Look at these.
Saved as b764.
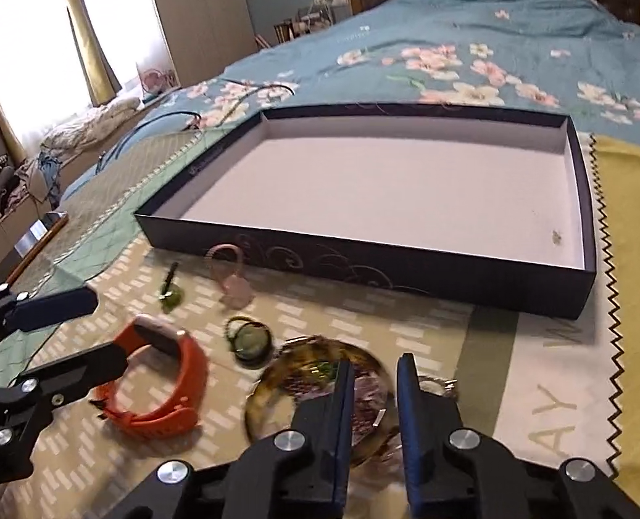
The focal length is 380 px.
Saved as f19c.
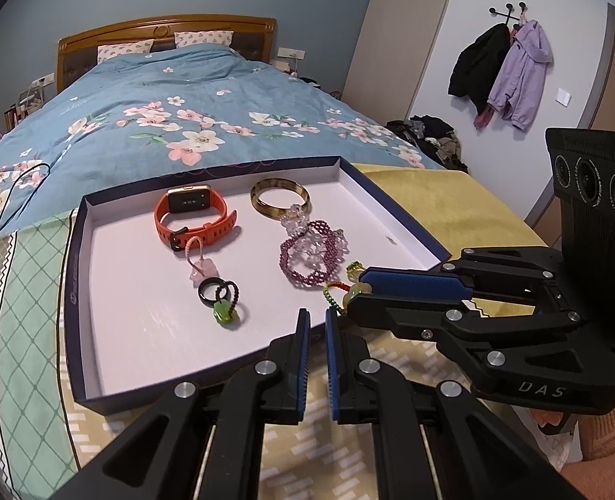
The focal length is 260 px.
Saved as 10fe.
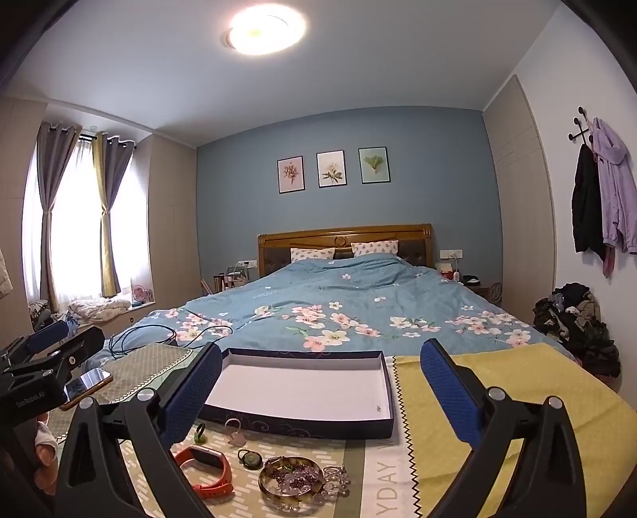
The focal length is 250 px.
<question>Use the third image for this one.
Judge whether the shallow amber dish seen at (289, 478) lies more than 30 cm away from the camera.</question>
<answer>No.</answer>
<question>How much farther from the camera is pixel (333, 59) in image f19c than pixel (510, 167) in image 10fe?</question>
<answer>38.0 cm.</answer>
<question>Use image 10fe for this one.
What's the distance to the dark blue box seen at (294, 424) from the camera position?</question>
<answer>~24.5 cm.</answer>
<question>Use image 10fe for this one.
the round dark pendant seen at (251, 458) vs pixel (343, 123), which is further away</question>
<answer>Pixel (343, 123).</answer>
